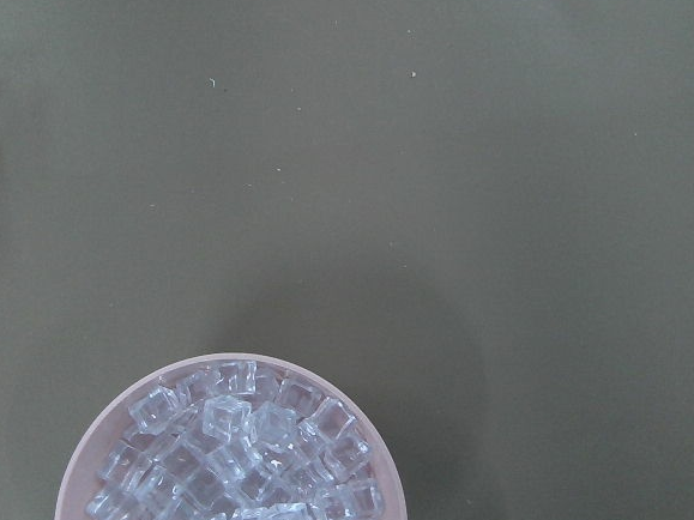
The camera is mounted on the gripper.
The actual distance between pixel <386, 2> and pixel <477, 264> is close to 21.6 cm.
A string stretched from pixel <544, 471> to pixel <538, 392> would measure 5.8 cm.
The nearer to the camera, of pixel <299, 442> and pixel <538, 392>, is pixel <299, 442>.
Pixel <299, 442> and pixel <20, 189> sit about 28.6 cm from each other.
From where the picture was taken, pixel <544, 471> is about 41.2 cm away.
